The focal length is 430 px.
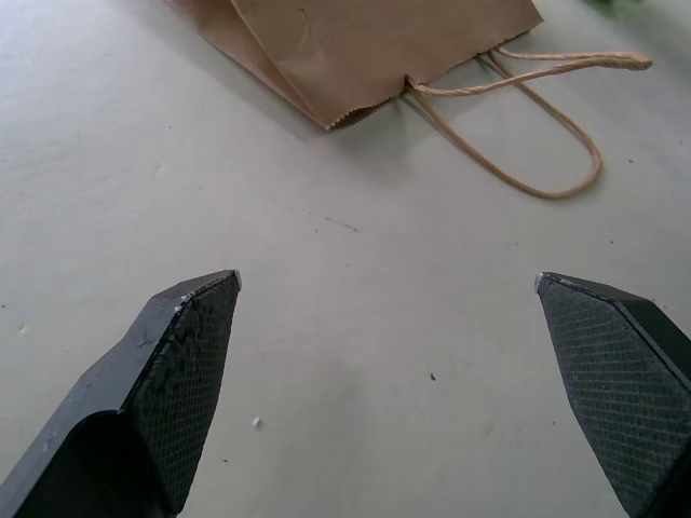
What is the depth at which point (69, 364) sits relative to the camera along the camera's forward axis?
119 millimetres

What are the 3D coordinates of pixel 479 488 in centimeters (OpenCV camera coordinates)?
(4.1, 7.1, 12.9)

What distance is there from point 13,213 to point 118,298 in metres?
0.046

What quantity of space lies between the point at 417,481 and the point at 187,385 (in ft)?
0.288

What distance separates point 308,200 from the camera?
168 millimetres

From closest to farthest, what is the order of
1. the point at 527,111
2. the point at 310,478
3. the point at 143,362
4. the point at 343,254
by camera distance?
the point at 143,362 → the point at 310,478 → the point at 343,254 → the point at 527,111

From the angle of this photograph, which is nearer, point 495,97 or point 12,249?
point 12,249

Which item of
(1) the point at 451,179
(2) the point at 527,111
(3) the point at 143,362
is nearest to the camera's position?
(3) the point at 143,362

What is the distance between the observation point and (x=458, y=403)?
0.469ft

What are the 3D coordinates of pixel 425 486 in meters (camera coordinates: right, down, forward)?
(0.024, 0.069, 0.127)

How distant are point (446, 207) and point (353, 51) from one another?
0.287 ft

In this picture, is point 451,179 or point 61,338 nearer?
point 61,338

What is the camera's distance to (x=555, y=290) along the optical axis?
95mm

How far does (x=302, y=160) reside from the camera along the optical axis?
0.179 metres

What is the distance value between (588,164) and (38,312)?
0.843ft

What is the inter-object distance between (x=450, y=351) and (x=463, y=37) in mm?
189

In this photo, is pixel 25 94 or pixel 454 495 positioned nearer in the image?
pixel 454 495

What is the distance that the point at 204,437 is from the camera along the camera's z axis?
0.253 feet

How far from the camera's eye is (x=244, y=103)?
18.7cm

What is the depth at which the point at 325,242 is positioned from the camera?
0.160 m

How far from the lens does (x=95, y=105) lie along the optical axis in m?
0.166

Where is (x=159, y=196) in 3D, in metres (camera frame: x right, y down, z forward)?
(-0.067, -0.023, 0.153)

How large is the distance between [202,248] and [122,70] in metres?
0.095
